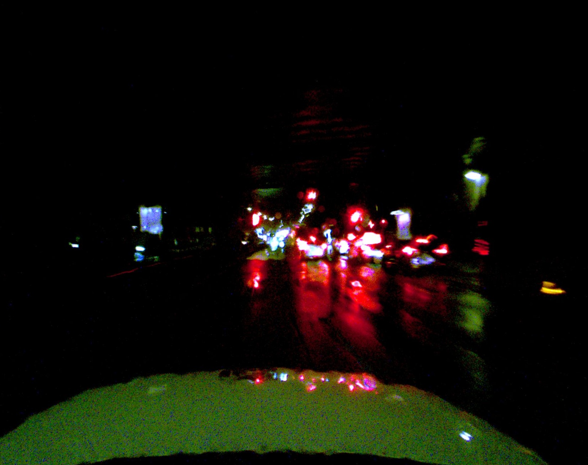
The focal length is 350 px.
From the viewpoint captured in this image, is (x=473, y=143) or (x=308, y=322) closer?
(x=308, y=322)

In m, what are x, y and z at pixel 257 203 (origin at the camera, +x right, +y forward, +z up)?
(-4.41, 41.95, 3.40)

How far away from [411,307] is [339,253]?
65.7 ft

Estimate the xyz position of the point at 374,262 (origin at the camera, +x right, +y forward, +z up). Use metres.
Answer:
(4.52, 21.00, -1.72)

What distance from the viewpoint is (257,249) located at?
37.1 metres

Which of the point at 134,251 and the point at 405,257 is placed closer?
the point at 405,257

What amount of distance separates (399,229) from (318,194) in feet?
27.4

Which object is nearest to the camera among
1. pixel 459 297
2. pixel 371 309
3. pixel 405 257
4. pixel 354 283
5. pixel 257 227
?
pixel 371 309

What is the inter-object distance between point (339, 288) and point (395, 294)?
1.61 meters

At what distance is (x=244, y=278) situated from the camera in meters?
13.5

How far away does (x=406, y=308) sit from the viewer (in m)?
8.21

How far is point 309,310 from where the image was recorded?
758 cm

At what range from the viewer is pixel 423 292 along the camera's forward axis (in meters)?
10.4

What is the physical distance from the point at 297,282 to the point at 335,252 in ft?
55.0

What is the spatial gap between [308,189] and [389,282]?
16.9 m

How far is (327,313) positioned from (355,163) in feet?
40.2

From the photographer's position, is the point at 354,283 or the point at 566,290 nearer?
the point at 566,290

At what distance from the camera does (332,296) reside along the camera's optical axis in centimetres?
959

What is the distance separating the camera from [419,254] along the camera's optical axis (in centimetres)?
1528

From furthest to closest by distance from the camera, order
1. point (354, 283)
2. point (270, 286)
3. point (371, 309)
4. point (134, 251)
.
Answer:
1. point (134, 251)
2. point (354, 283)
3. point (270, 286)
4. point (371, 309)

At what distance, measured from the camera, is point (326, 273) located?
2366cm

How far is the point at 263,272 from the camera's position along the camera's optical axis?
51.9ft

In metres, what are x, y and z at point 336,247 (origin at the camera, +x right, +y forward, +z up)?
(3.25, 28.32, -1.17)
